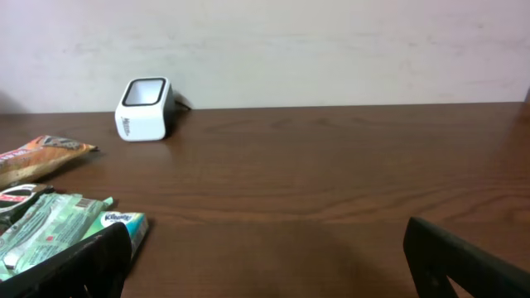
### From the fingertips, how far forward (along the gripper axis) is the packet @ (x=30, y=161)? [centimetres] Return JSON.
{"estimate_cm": 25.7}

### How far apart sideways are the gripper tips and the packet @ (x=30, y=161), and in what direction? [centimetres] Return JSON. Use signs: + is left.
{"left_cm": 32.7}

